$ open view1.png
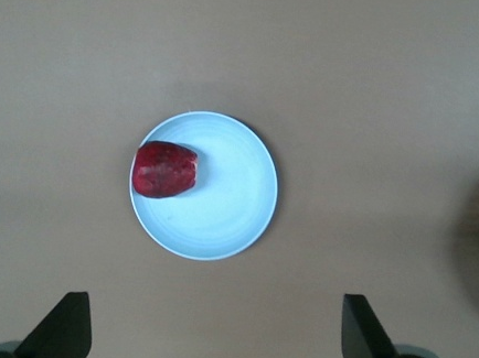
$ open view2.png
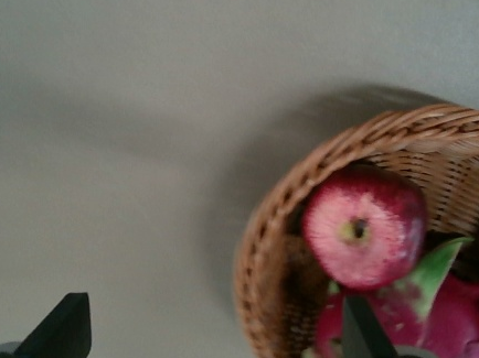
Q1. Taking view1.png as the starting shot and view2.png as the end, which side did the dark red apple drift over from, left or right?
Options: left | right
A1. left

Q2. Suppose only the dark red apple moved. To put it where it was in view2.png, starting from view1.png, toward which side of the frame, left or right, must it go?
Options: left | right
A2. right

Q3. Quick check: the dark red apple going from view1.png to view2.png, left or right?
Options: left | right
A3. right

